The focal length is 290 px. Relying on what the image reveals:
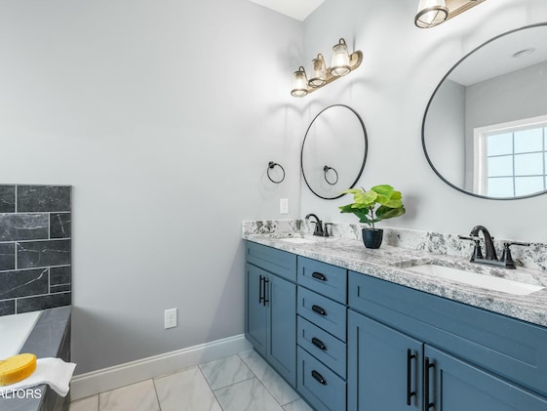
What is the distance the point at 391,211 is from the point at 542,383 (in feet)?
3.33

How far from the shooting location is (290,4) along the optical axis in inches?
92.5

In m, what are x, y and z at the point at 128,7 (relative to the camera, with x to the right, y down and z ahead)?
(-0.94, -1.28, 1.85)

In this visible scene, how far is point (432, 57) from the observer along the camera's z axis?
5.19 ft

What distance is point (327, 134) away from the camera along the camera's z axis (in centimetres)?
230

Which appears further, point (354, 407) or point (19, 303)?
point (19, 303)

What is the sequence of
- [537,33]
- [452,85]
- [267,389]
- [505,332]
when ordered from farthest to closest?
[267,389] → [452,85] → [537,33] → [505,332]

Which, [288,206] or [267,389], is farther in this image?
[288,206]

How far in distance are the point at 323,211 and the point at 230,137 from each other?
930mm

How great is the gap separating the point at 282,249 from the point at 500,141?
47.6 inches

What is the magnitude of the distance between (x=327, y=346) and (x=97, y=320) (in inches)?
55.3

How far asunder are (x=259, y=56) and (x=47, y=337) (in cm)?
229

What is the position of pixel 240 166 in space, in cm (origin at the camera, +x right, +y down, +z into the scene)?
(-26, -31, 227)

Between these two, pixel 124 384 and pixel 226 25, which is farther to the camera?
pixel 226 25

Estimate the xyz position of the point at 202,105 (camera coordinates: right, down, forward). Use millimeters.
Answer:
(-523, -728, 2114)

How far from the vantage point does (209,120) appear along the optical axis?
214cm

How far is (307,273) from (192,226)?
37.0 inches

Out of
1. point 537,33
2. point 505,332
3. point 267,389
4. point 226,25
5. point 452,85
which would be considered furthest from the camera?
point 226,25

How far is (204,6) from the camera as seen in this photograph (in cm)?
211

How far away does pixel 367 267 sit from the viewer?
1.24 meters

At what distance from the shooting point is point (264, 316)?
2.03 metres

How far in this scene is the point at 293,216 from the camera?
8.36 feet

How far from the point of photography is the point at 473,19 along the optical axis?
4.62 ft
